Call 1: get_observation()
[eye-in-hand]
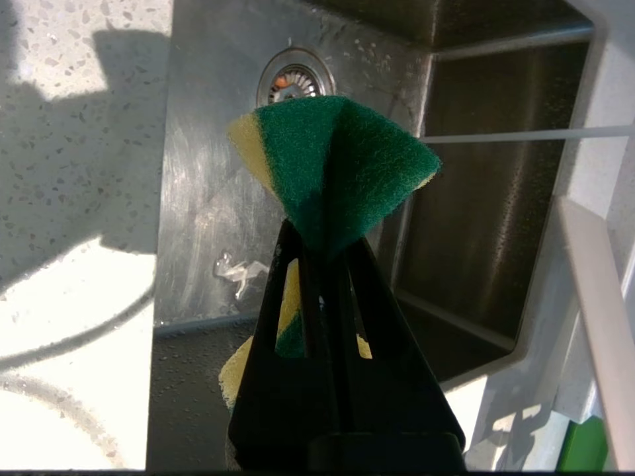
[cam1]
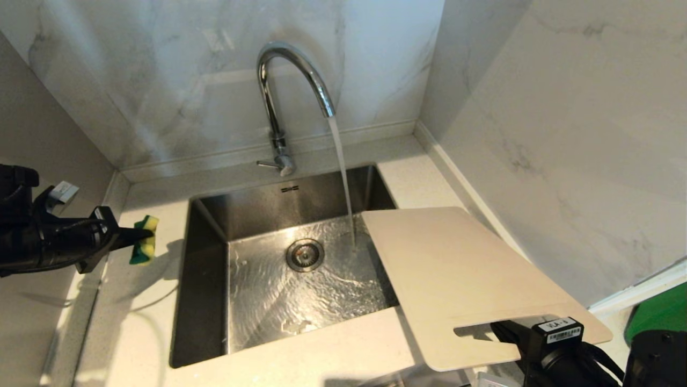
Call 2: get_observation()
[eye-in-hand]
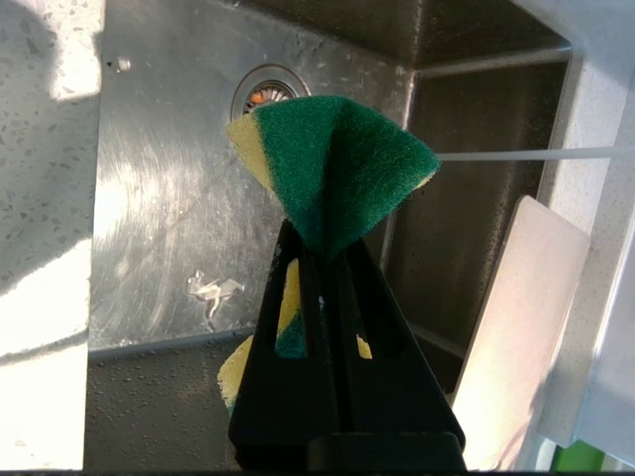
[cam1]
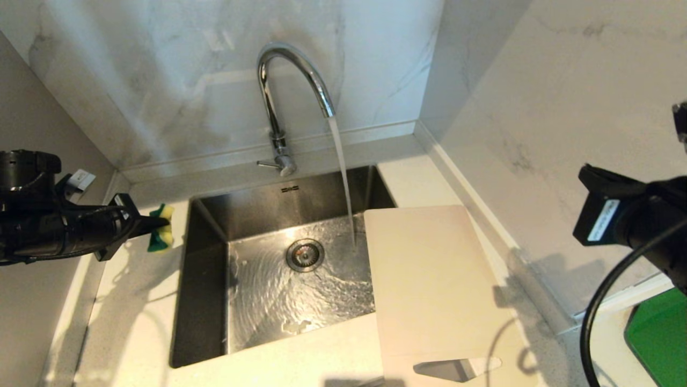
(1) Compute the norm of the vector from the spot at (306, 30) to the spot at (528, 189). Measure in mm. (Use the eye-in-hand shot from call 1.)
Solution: 332
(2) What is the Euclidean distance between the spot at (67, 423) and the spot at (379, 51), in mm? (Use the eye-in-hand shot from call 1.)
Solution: 545
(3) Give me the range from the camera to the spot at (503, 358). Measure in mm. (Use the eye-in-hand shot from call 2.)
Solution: 513
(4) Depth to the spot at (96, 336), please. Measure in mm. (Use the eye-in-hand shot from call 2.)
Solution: 408
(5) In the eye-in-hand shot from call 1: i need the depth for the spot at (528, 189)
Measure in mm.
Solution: 554
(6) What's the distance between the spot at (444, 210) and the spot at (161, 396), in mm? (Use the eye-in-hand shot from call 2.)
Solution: 426
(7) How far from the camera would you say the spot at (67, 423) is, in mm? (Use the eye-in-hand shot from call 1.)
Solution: 188
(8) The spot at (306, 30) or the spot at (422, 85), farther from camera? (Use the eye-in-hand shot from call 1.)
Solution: spot at (422, 85)
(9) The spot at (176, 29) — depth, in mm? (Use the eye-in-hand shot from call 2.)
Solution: 418
